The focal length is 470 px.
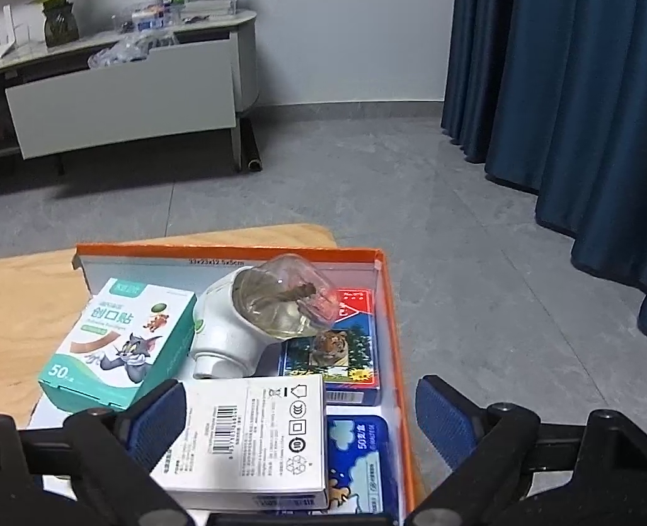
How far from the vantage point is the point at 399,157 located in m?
1.464

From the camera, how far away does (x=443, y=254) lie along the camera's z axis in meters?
1.063

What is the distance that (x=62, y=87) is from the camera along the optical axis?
99.0 cm

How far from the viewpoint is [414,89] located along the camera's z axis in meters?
1.658

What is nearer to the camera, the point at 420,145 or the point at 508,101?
the point at 508,101

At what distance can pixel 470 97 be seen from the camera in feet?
4.569

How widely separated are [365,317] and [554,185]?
1.008 metres

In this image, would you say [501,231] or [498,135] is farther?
[498,135]

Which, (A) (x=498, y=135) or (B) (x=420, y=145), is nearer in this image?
(A) (x=498, y=135)

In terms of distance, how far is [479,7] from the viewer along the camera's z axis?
4.050 feet

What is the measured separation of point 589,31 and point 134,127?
1.137 m

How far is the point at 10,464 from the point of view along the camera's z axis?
63mm

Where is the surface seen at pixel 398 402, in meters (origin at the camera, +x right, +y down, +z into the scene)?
(0.038, 0.069, 0.225)

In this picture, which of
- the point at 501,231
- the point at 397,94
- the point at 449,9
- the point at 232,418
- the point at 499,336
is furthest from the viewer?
the point at 397,94

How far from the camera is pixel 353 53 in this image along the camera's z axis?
1.546 meters

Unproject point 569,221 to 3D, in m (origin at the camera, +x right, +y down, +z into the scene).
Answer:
(0.642, -0.110, 1.106)

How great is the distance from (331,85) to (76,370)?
1.553 m

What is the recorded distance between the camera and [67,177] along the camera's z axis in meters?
1.349

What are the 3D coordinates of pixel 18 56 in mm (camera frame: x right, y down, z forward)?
(-894, -623, 1081)

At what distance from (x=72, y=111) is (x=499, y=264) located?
3.662 ft

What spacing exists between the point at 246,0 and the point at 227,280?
1.428 metres

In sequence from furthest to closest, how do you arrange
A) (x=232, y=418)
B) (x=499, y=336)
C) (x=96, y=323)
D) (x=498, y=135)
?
(x=498, y=135)
(x=499, y=336)
(x=96, y=323)
(x=232, y=418)

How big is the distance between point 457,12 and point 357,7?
0.339 metres
